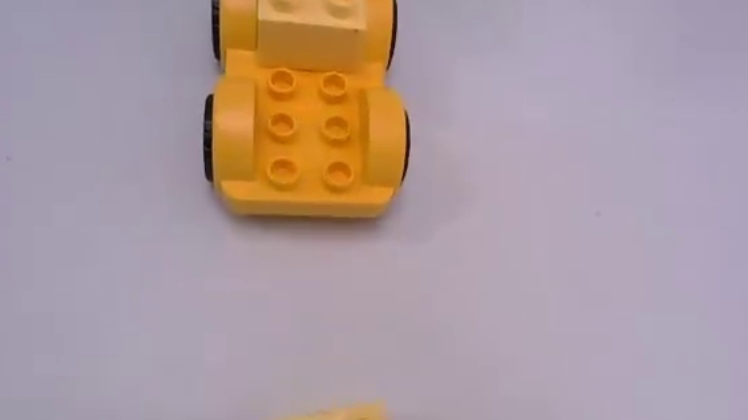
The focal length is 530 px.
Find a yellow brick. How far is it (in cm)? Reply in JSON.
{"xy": [311, 7], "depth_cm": 15.4}
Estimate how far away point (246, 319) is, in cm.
15.8
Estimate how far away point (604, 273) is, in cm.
18.6
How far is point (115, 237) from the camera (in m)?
0.159
